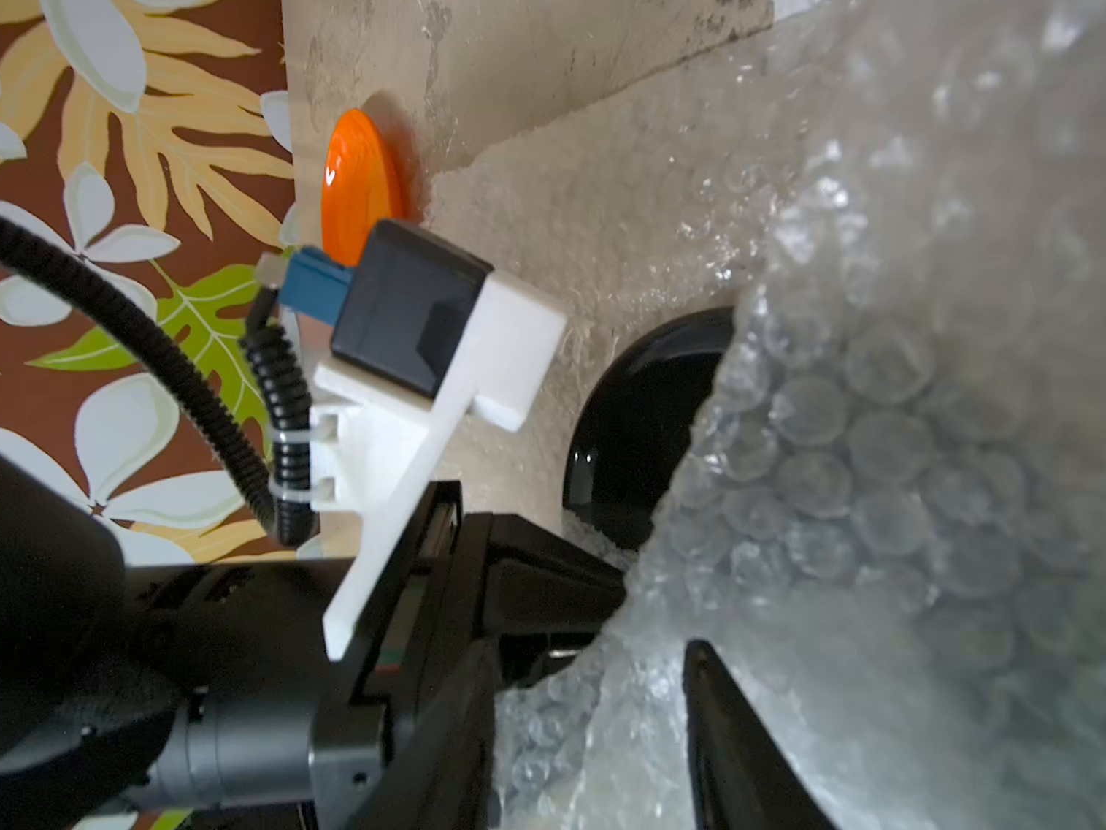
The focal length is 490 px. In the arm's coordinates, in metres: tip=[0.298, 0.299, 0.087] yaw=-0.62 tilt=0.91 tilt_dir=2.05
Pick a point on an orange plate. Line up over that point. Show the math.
Orange plate: at (360, 180)
Going straight down, the gripper lands at: (783, 558)
Gap right in the image ≈ -0.301 m
Gap up in the image ≈ 0.161 m
Image right, in the arm's axes = (cos(yaw), sin(yaw)) = (cos(-0.62), sin(-0.62)) = (0.814, -0.581)
Image up, in the arm's axes = (-sin(yaw), cos(yaw)) = (0.581, 0.814)
Move = gap right × image right + gap up × image up = -0.301 × (0.814, -0.581) + 0.161 × (0.581, 0.814) = (-0.151, 0.306) m
New position = tip + move = (0.298, 0.299) + (-0.151, 0.306) = (0.147, 0.605) m
Length of the move = √((-0.151)² + 0.306²) = 0.341 m
Lined up before moving (within 0.02 m)? 0.341 ≥ 0.02, so no
